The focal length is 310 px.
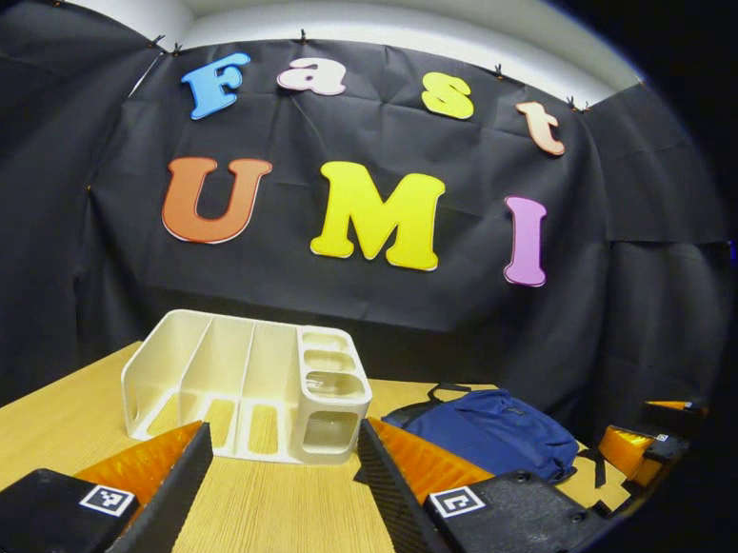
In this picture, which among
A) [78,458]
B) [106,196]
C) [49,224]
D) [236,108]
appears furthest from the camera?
[236,108]

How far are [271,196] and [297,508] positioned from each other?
0.782 metres

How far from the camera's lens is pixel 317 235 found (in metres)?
0.776

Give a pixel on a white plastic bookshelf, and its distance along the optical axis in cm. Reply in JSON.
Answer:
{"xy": [249, 386], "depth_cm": 52.5}

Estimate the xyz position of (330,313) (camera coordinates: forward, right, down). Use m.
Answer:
(0.766, -0.097, 0.108)

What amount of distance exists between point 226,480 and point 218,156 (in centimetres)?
88.6

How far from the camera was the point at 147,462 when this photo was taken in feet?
0.225

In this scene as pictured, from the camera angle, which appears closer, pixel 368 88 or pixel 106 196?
pixel 106 196

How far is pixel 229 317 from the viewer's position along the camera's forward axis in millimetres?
501

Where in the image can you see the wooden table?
(270, 536)

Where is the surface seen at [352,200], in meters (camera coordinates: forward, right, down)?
(0.792, -0.035, -0.232)

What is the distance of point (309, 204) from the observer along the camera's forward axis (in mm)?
778

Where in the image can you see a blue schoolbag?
(488, 429)

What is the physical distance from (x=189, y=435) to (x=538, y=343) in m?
1.012

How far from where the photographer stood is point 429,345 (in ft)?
2.707

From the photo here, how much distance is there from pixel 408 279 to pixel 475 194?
14.04 inches

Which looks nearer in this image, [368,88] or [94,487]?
[94,487]

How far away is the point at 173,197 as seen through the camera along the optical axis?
0.693 metres

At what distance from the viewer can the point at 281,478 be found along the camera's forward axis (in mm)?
314

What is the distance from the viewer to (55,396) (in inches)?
10.28
